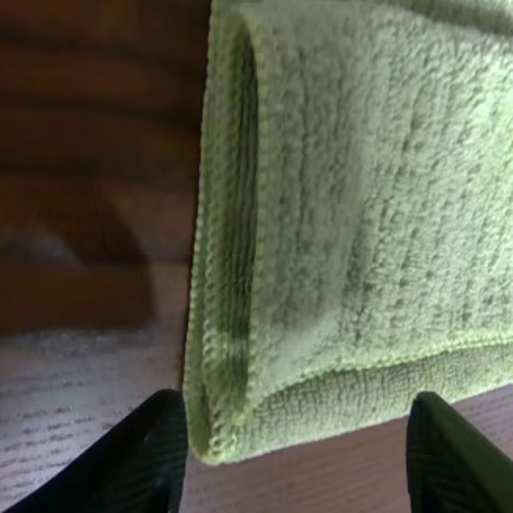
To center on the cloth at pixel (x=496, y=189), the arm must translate right.
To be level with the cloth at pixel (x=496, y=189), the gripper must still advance 5.4 cm.
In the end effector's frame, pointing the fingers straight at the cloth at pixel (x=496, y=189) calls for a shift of 5.4 cm right and 2.5 cm up.
